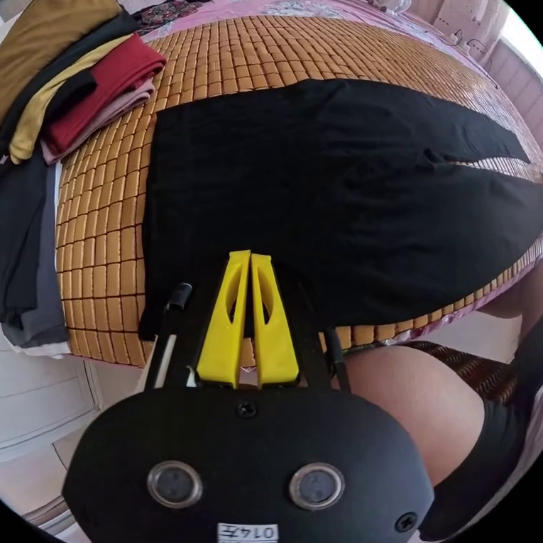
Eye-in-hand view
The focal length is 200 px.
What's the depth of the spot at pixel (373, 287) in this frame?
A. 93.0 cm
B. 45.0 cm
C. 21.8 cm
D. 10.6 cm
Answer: C. 21.8 cm
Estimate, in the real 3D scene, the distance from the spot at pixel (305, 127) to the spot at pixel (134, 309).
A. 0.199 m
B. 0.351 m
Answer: B. 0.351 m
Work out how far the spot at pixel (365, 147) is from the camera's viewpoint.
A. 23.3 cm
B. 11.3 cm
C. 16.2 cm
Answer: A. 23.3 cm
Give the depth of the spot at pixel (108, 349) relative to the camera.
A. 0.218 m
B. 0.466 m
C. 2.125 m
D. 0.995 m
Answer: A. 0.218 m
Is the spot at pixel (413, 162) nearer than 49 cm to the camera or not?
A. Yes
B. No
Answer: A. Yes
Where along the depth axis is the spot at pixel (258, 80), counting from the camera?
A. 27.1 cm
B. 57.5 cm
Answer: A. 27.1 cm
